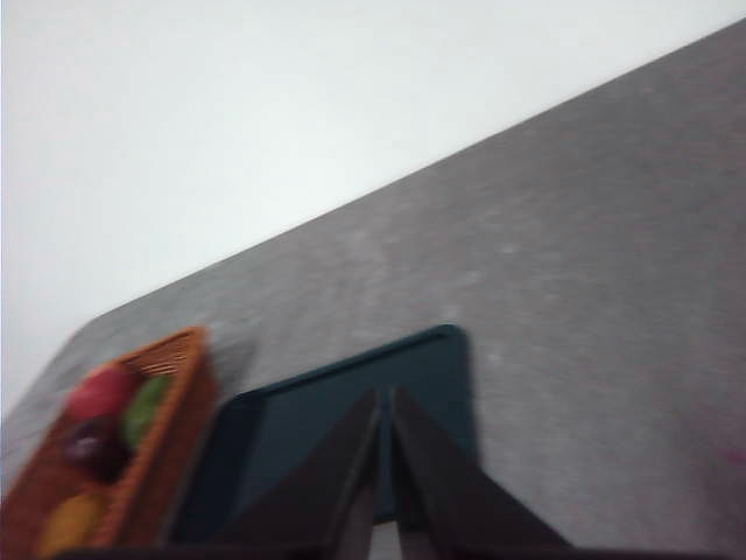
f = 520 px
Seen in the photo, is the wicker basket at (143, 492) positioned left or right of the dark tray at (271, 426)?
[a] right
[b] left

b

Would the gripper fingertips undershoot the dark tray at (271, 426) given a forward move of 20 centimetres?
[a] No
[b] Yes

b

